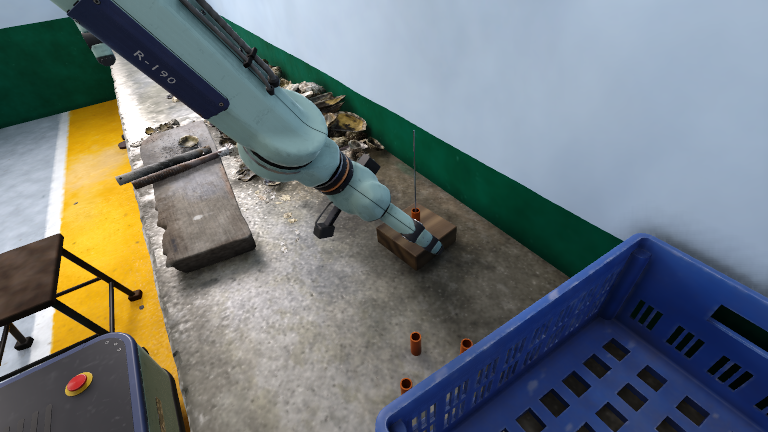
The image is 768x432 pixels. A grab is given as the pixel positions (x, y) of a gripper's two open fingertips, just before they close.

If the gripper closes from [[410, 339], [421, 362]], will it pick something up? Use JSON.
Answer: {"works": true}

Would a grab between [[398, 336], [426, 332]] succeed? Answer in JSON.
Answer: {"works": false, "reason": "misses"}

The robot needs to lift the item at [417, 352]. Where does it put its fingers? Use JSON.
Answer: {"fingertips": [[402, 349], [430, 352]]}

